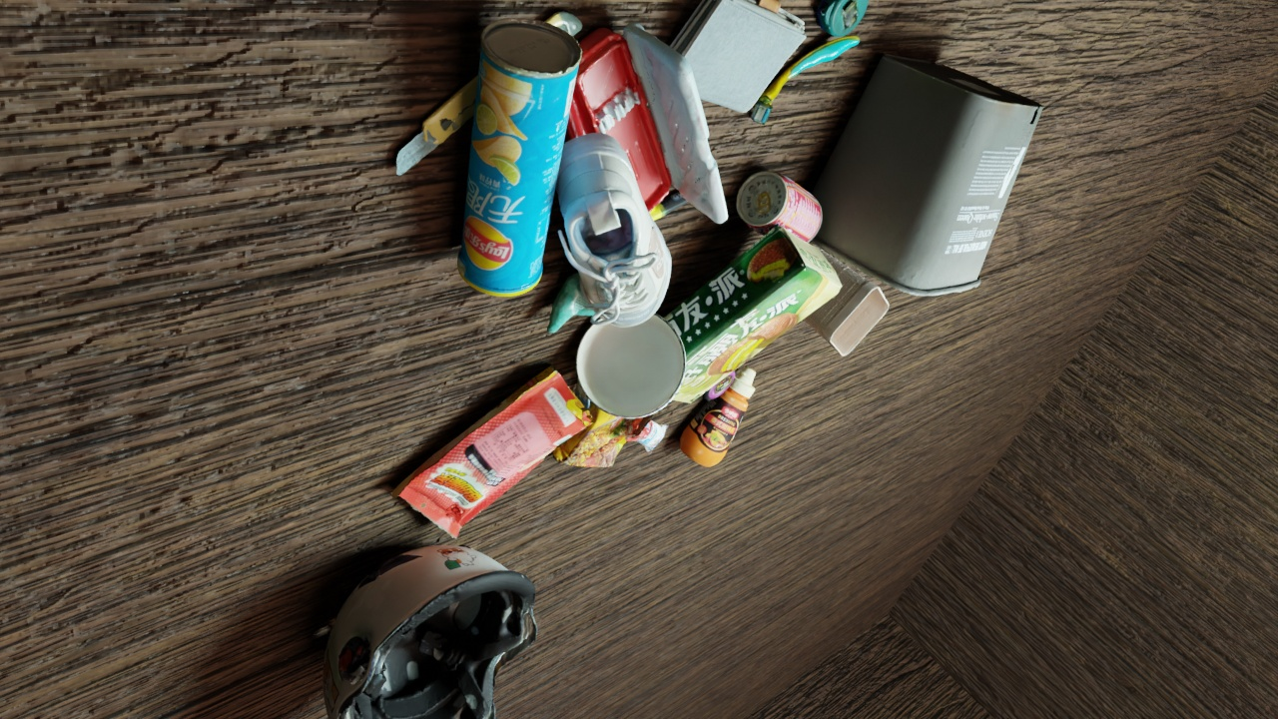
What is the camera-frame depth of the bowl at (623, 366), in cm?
98.4
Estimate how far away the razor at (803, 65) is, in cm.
91.2
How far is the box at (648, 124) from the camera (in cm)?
77.5
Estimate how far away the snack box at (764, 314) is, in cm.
103.9
